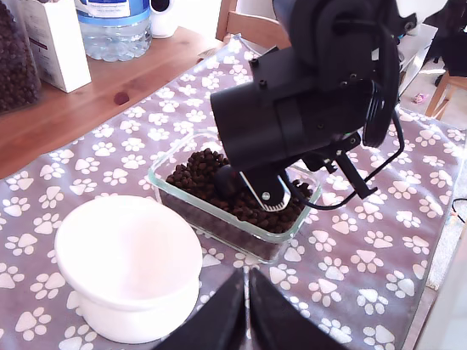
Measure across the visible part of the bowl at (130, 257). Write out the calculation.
Physical size ≈ 12.2 cm
Edges: (77, 293), (194, 235)
Size in pixels = √((194 - 77)² + (293 - 235)²) = 131 px
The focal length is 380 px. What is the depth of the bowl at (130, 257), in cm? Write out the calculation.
Distance from the camera = focal length · physical size / size in pixels = 380 · 12.2 / 131 = 35.4 cm
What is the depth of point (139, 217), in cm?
39.6
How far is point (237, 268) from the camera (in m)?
0.428
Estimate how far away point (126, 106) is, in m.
0.646
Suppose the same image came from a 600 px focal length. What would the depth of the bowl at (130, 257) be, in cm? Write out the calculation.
Distance from the camera = focal length · physical size / size in pixels = 600 · 12.2 / 131 = 55.9 cm
